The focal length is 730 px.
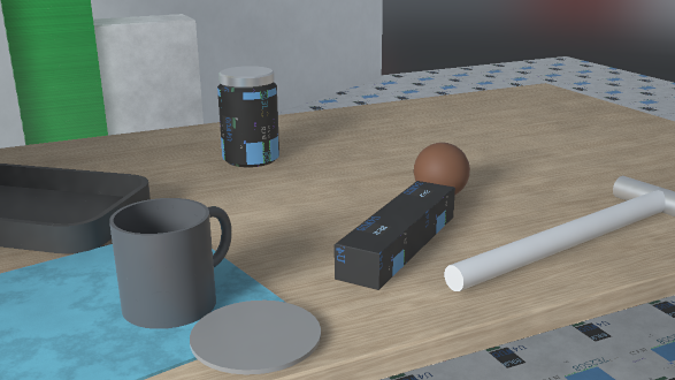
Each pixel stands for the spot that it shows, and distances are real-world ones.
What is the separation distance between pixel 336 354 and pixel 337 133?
615 mm

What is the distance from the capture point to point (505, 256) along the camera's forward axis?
676mm

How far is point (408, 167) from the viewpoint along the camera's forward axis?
0.984m

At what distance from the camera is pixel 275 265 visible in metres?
0.711

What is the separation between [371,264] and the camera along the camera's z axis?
656 mm

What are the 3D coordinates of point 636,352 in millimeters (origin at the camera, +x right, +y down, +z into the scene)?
(880, 479, 2129)

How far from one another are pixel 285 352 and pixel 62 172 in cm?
46.1

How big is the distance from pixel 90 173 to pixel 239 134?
19.8 centimetres

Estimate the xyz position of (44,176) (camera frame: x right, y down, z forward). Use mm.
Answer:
(-356, -16, 890)

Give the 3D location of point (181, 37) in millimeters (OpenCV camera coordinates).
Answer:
(-490, -477, 2307)

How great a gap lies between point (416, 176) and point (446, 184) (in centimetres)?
3.8

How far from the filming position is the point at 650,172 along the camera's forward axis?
0.961 m

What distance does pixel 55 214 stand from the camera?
821mm

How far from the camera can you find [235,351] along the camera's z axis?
1.829 ft

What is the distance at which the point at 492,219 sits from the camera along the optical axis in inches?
32.10

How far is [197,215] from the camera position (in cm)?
63.5

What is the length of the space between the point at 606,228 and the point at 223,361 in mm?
431
